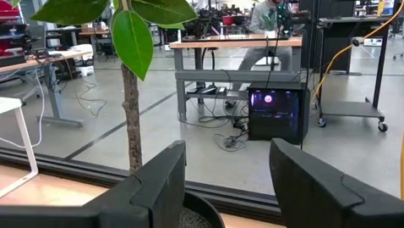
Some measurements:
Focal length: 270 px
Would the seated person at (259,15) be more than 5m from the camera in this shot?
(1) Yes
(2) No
(2)
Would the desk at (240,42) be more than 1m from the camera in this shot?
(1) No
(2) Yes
(2)
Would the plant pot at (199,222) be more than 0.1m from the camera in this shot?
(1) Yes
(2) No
(1)
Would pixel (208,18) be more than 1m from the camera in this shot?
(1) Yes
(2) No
(1)
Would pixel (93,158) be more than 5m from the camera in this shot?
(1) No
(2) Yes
(1)
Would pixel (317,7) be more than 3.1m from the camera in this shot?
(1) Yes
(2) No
(2)
